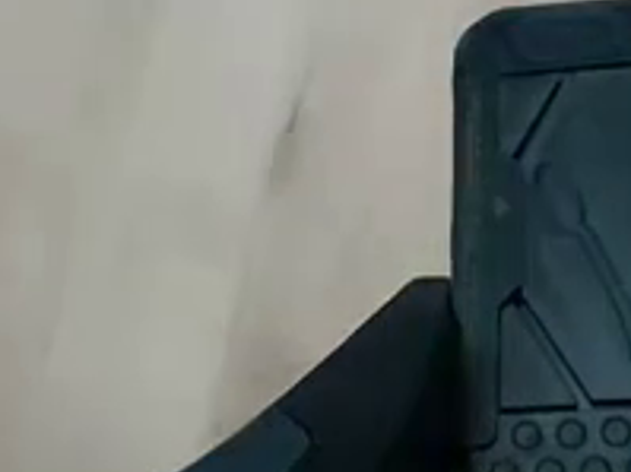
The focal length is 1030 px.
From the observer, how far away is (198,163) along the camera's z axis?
1.000ft

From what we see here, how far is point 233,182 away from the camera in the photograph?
303 millimetres

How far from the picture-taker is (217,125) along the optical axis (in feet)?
1.003

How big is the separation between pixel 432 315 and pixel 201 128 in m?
0.219

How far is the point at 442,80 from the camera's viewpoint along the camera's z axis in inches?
11.84

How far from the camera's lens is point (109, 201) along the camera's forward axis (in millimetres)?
305

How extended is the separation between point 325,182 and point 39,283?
3.30 inches

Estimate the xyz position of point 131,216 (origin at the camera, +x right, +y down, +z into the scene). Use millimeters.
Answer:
(-51, -6, 304)

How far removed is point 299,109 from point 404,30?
0.129ft

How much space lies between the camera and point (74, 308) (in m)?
0.302

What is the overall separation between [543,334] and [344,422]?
28 mm

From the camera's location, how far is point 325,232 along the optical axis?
11.74 inches

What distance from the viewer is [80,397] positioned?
0.299 metres

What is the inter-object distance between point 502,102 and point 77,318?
8.52 inches

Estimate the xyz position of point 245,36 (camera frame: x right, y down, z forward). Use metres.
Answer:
(-0.020, -0.060, 0.309)

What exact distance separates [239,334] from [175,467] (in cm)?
3.9

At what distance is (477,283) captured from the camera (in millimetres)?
99

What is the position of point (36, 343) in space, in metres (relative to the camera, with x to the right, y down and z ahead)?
(-0.075, 0.029, 0.302)
